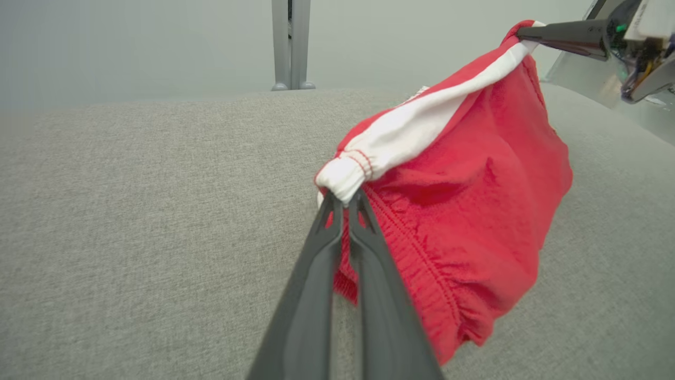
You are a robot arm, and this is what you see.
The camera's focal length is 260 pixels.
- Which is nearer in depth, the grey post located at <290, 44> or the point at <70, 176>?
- The point at <70, 176>
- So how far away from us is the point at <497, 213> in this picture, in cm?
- About 15.3 cm
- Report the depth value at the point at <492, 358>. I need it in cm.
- About 13.4 cm
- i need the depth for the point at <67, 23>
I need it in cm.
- About 40.0 cm
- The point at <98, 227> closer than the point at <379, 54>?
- Yes
